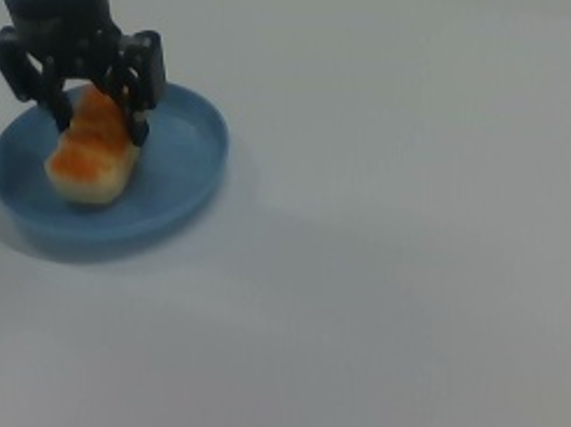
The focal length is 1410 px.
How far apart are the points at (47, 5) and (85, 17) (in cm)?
3.2
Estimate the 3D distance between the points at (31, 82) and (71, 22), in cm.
12.0
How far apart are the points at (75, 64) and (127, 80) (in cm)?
5.2
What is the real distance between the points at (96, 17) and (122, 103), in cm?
8.5
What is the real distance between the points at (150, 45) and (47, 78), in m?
0.09
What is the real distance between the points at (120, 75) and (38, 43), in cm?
8.0
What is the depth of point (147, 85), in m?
1.07
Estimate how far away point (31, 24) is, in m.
1.04
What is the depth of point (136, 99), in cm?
109.8
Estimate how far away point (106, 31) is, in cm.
106.1
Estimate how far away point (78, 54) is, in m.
1.07
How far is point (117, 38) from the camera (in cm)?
107.0
